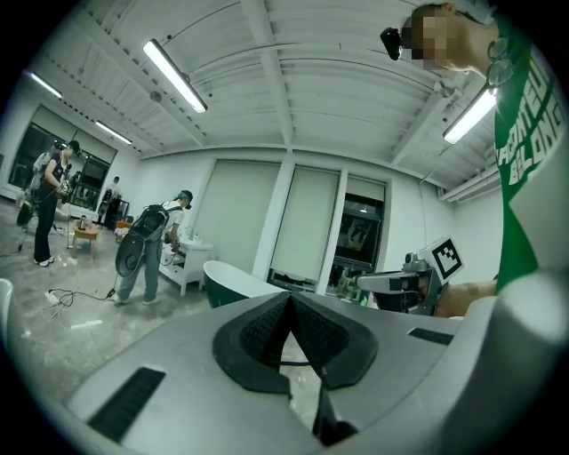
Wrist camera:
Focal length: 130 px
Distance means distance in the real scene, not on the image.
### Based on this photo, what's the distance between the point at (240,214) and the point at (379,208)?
236 centimeters

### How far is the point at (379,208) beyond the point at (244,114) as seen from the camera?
39 centimeters

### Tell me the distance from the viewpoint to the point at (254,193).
229 centimeters

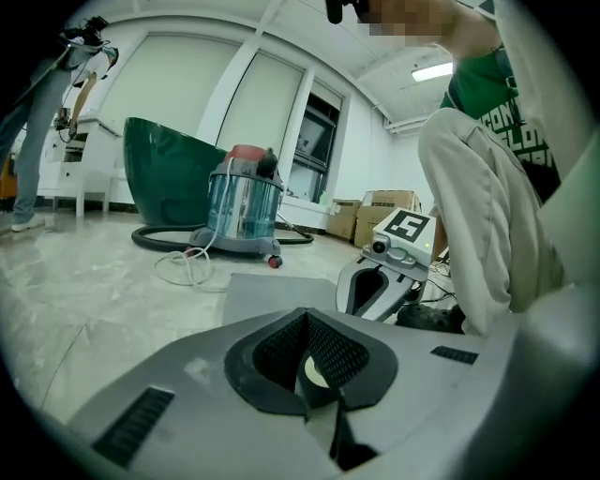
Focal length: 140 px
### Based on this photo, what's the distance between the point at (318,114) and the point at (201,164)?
205 centimeters

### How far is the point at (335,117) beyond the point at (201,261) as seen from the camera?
154 centimeters

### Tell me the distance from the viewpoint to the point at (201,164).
66 centimeters

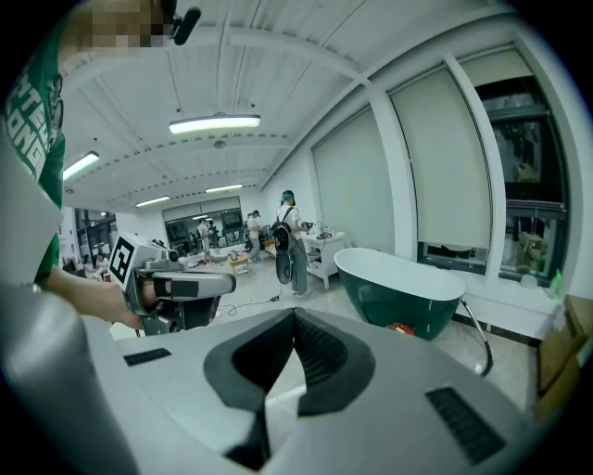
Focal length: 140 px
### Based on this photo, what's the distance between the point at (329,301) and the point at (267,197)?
415 centimeters

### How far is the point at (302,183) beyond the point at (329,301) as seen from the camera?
112 centimeters

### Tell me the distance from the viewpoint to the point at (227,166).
327 centimeters

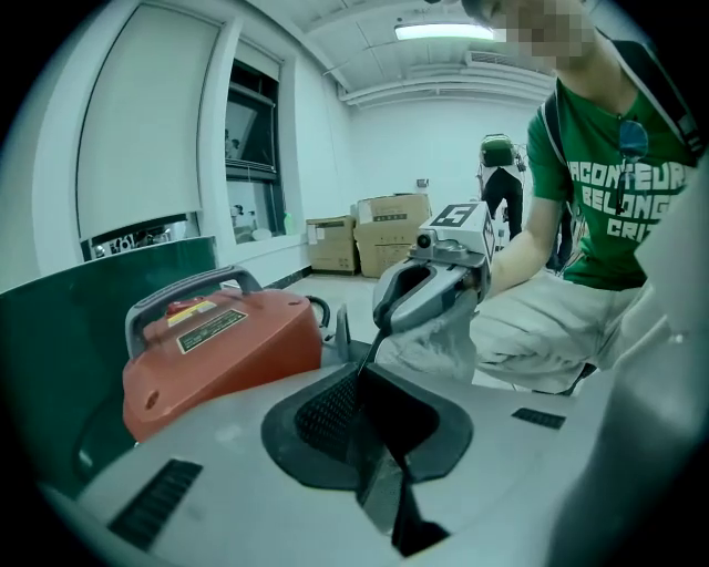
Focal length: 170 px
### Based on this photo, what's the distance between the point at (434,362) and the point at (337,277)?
140 centimeters

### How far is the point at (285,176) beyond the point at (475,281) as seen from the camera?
124 centimeters

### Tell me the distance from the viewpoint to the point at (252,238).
131 centimeters

